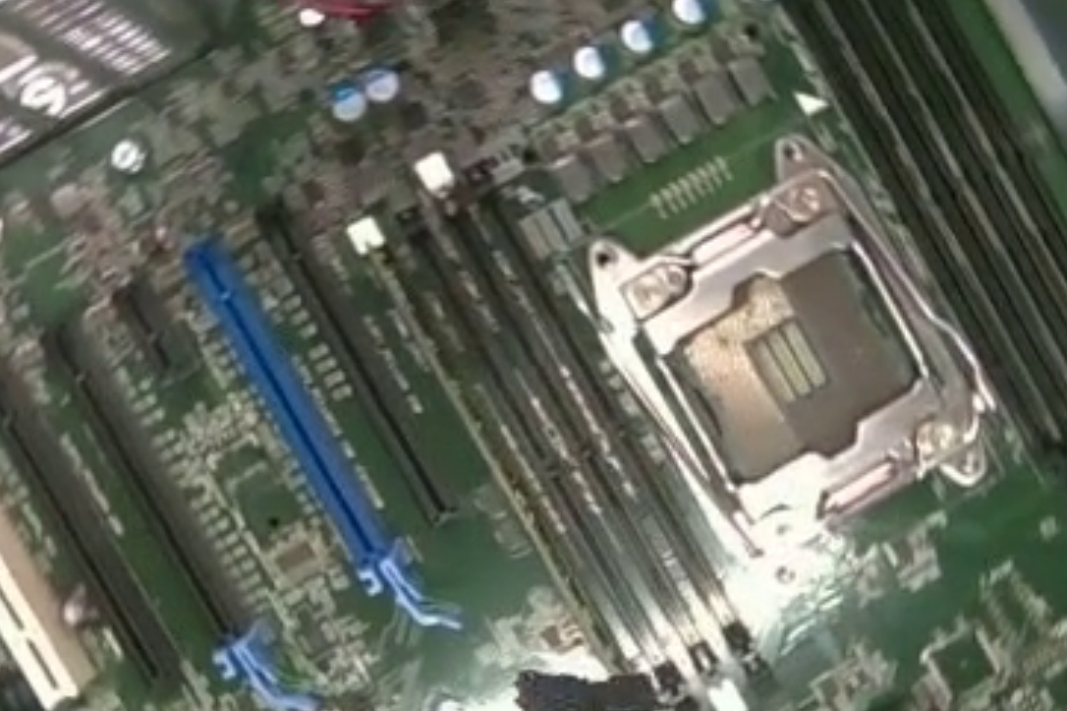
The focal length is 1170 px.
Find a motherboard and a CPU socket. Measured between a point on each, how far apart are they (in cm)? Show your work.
Motherboard: at (638, 299), depth ≈ 29.6 cm
CPU socket: at (788, 352), depth ≈ 30.1 cm
Difference across the image ≈ 4.2 cm
Depth difference = 30.1 − 29.6 = 0.5 cm
Total distance = √(difference across the image² + depth difference²) = √(4.2² + 0.5²) = 4.2 cm
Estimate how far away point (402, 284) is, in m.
0.295
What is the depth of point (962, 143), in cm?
30.2
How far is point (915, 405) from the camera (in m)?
0.299
